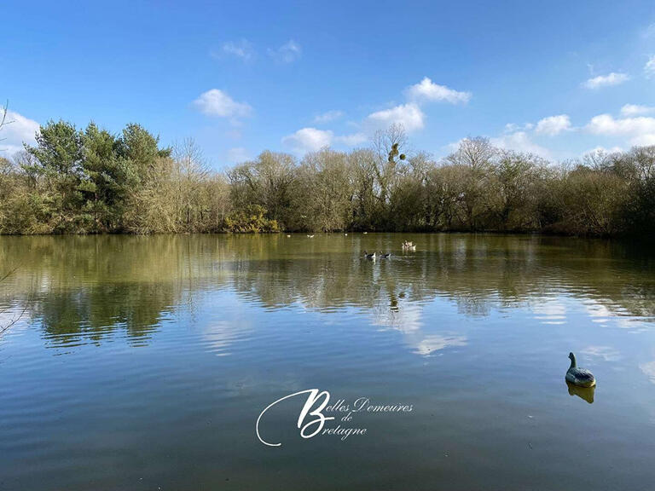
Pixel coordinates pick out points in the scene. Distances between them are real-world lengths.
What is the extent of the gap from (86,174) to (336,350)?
44.9 m

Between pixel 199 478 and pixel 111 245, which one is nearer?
pixel 199 478

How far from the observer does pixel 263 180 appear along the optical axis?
5284 cm

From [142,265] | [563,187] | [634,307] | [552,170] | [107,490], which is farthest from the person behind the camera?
[552,170]

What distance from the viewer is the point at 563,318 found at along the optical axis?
9023 mm

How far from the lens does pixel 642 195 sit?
3122 centimetres

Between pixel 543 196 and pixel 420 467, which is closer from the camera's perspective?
pixel 420 467

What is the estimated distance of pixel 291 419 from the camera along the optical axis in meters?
4.70

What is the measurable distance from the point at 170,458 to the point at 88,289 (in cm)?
1015

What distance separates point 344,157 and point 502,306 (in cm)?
4275

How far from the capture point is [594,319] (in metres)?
8.97

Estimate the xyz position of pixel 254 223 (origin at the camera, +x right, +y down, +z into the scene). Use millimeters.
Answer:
(-8140, -2428, 50344)

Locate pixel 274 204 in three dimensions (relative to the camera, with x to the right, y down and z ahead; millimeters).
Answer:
(-6187, -4801, 52344)

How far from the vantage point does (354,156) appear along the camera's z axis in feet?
169

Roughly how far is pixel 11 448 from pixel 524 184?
162 feet

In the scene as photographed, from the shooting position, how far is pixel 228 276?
15.4m

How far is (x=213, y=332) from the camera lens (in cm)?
808

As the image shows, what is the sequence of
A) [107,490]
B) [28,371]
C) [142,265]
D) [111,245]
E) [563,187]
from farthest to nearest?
[563,187] → [111,245] → [142,265] → [28,371] → [107,490]

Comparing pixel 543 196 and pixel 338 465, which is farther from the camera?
pixel 543 196

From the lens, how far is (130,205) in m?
44.8

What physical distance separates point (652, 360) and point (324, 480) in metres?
5.52

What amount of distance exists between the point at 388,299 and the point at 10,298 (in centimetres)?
932

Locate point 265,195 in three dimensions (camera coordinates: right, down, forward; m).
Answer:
(-7.18, -5.79, 52.38)
